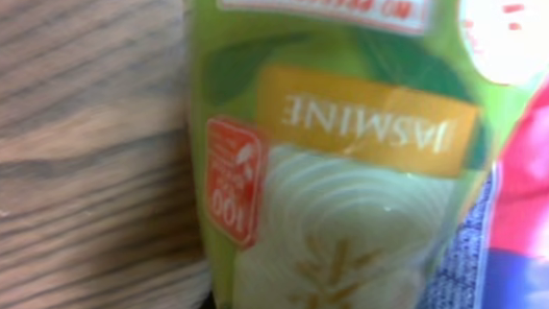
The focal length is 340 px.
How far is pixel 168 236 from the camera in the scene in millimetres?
111

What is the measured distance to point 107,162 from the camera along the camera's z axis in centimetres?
10.7

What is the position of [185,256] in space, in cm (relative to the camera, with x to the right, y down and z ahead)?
(-2.9, 3.3, 11.3)

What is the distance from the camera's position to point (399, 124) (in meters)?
0.050

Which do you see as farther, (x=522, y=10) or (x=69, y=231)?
(x=69, y=231)

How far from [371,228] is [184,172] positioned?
0.235 ft

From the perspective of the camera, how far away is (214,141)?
6.2 centimetres

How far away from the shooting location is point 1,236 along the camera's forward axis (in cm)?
10.8

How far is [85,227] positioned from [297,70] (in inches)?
3.63

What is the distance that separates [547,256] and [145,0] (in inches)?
4.59

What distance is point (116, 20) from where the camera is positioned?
0.100 meters

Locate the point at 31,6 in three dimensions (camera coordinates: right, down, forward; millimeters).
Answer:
(-70, -42, 99)

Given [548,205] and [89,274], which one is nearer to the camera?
[548,205]

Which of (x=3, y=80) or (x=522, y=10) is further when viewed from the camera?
(x=3, y=80)

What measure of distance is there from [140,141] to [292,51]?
7.1 cm

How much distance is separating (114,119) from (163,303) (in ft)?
0.202

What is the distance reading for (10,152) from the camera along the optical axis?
105mm

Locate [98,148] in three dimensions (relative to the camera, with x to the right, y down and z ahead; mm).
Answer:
(-54, -2, 106)

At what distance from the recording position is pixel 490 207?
62 millimetres

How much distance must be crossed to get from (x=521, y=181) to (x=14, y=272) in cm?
14.1

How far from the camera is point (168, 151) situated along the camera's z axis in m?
0.107
